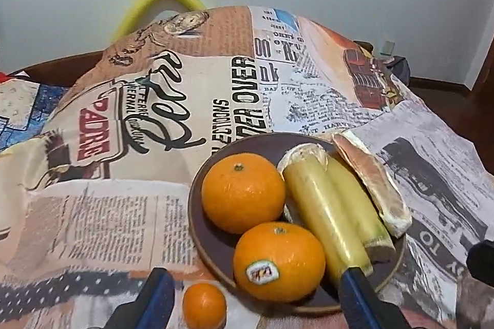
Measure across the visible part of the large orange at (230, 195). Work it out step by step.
Physical size ≈ 6.3 cm
Edges: (203, 207), (280, 176)
Apparent size = √((280 - 203)² + (207 - 176)²) = 83 px
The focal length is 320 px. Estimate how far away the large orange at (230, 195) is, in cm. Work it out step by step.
Depth = focal length · physical size / apparent size = 320 · 6.3 / 83 = 24.3 cm
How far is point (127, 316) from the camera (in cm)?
8.2
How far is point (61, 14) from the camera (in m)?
1.05
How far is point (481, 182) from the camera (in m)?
0.37
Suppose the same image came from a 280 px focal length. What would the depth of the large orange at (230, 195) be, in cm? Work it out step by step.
Depth = focal length · physical size / apparent size = 280 · 6.3 / 83 = 21.3 cm
